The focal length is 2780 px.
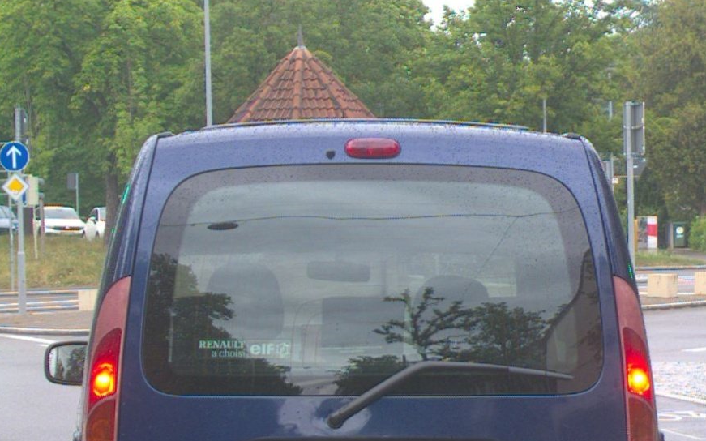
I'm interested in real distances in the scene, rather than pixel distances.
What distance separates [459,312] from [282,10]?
239ft

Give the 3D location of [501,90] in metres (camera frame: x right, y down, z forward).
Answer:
(4.14, -3.59, 77.30)

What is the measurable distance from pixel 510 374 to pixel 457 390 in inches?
7.6

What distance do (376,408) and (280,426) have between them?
0.26m

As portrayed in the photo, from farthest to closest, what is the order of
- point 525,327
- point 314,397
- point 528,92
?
point 528,92, point 525,327, point 314,397

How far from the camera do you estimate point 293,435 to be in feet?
22.9

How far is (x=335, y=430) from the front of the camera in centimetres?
694

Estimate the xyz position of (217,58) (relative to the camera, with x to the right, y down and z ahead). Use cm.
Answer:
(-387, -460, 7973)

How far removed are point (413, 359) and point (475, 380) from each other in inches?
6.5

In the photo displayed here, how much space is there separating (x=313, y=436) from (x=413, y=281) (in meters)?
0.47

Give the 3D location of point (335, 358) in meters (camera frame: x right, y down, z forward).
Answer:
(-0.05, 0.35, 7.07)

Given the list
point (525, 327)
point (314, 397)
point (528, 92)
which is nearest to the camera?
point (314, 397)

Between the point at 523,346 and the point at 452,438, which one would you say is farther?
the point at 523,346

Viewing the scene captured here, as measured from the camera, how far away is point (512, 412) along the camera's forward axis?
704cm

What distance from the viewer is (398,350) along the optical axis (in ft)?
23.2

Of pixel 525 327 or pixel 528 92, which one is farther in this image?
pixel 528 92

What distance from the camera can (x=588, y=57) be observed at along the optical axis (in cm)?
7899

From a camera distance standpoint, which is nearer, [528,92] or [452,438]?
[452,438]

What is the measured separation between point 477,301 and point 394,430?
15.6 inches

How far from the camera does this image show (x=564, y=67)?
76.3 meters

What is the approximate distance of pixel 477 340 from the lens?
710 centimetres

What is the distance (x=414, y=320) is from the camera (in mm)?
7106

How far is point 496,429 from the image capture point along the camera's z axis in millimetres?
7041
